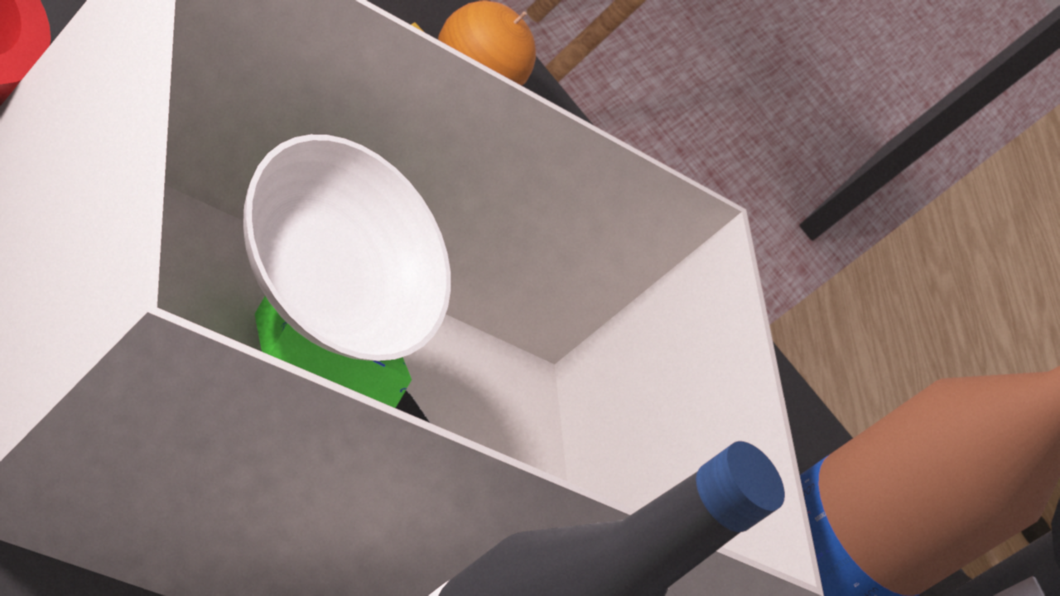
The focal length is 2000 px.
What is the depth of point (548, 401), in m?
1.211
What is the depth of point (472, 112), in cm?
106.9
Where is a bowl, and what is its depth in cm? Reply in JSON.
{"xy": [346, 248], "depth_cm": 103.8}
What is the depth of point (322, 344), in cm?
96.9
